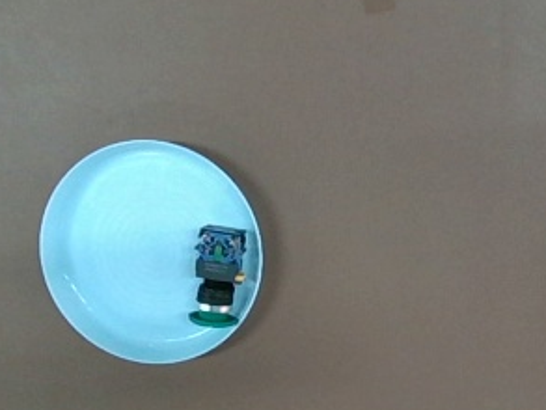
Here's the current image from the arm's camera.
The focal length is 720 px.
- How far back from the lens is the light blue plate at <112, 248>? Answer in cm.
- 61.9 centimeters.
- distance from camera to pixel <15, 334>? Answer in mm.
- 648 millimeters.
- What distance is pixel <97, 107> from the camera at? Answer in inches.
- 24.0 inches.
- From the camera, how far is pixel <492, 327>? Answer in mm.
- 573 millimeters.
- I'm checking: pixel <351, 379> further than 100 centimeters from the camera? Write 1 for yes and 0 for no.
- 0
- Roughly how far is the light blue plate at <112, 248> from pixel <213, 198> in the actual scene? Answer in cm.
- 9.8 centimeters.
